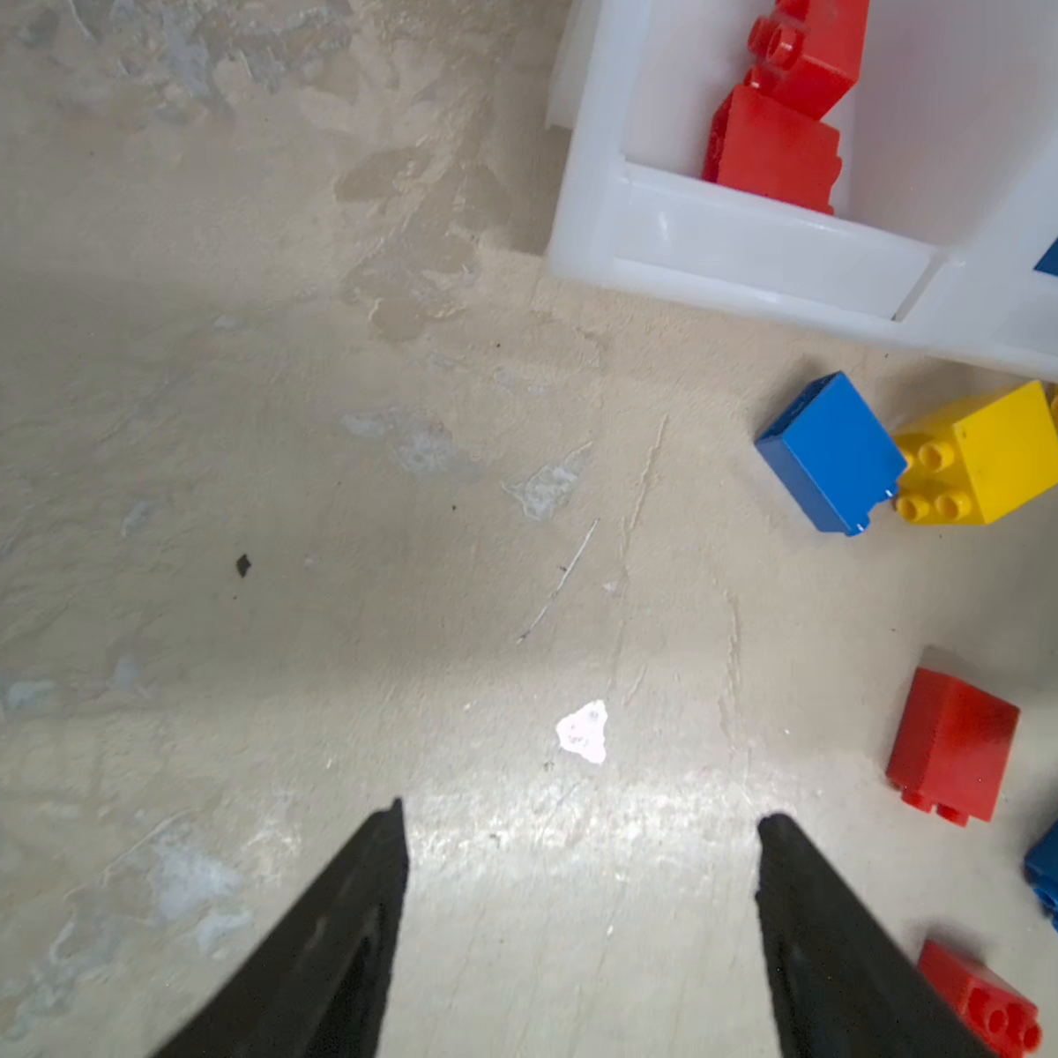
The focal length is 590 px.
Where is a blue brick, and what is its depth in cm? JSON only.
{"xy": [828, 450], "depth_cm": 18.9}
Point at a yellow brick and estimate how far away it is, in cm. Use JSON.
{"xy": [980, 450], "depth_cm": 18.4}
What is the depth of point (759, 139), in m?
0.18
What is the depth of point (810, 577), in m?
0.20
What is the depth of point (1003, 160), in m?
0.15
